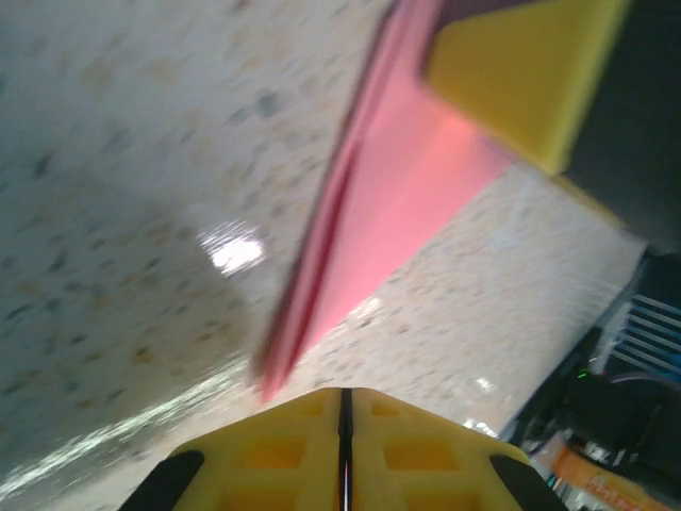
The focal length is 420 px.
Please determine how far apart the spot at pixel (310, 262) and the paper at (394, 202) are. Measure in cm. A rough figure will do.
My estimate is 3 cm.
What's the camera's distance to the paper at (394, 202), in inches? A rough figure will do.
Approximately 4 in.
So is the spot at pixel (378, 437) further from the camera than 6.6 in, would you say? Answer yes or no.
no
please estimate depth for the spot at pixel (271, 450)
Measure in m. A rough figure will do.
I'd say 0.07 m.
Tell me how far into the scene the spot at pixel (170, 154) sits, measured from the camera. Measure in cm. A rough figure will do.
7 cm.
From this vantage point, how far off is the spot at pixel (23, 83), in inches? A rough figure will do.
That's 2 in.
